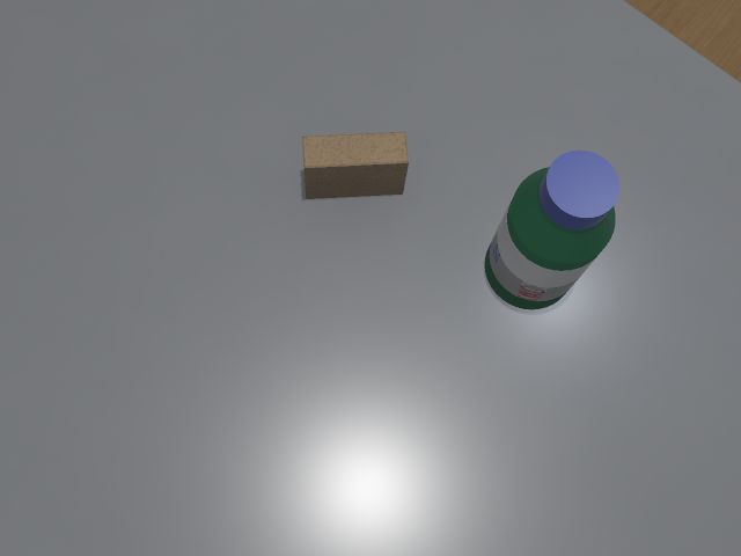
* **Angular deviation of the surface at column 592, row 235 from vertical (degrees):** 26 deg
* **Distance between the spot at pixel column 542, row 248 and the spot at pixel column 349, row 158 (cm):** 10.8 cm
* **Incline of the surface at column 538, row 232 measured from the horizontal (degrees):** 64 deg
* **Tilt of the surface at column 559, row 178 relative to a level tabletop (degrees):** 0 deg
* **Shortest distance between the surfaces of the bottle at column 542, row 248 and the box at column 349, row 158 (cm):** 5.3 cm
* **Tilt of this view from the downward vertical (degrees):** 18 deg
